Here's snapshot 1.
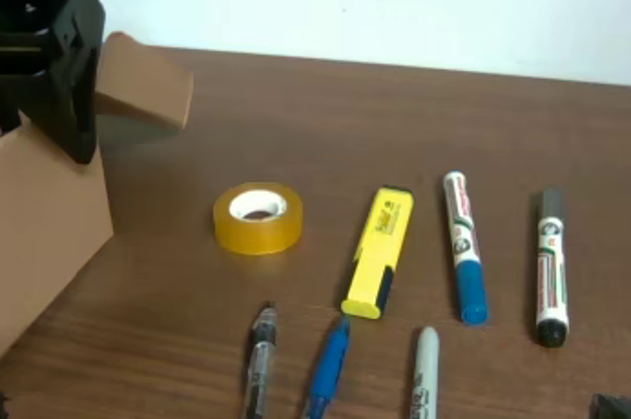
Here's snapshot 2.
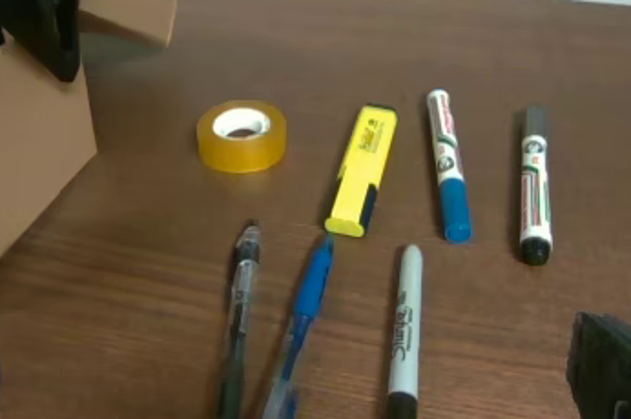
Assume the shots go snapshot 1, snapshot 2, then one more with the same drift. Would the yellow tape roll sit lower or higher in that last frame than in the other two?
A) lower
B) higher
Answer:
B) higher
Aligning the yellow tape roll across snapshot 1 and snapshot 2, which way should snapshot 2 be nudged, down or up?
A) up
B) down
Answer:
B) down
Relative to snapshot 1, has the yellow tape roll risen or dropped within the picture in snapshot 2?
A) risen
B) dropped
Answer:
A) risen
